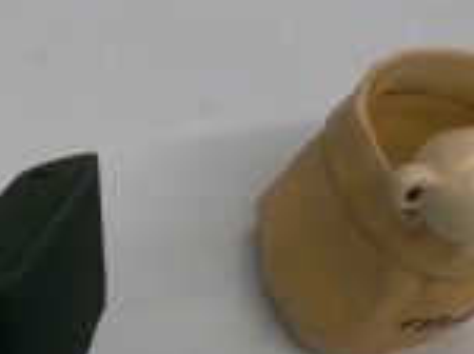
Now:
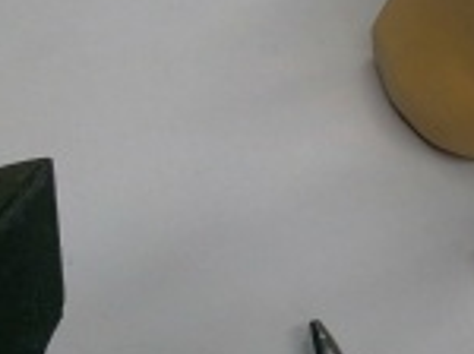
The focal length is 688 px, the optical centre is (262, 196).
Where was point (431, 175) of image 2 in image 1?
out of view
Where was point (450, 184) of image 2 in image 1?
out of view
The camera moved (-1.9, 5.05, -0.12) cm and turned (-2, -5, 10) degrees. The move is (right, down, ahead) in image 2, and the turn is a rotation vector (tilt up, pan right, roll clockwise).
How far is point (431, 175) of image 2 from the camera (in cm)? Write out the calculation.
Same point in image 1: out of view, so can't triangulate
Depth ~ 22.3 cm
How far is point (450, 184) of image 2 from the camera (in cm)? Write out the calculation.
Same point in image 1: out of view, so can't triangulate
Depth ~ 22.2 cm
